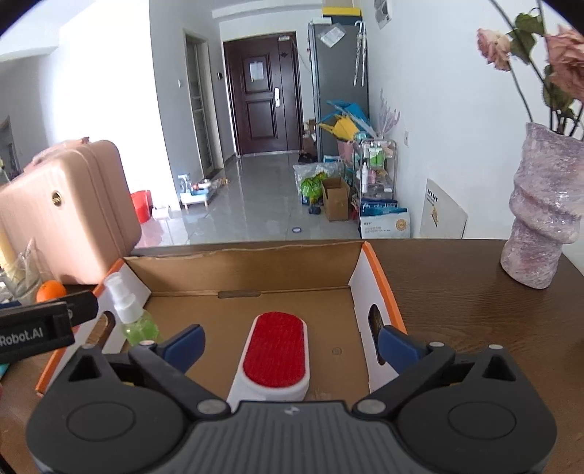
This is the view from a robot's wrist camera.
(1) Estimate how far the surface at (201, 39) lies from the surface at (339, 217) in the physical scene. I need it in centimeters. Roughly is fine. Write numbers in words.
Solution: Three hundred seventeen centimetres.
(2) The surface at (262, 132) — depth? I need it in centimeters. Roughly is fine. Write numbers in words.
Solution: Four hundred fifteen centimetres.
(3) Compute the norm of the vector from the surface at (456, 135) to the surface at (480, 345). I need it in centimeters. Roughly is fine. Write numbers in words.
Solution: Ninety-eight centimetres.
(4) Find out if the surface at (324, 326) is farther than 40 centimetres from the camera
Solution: No.
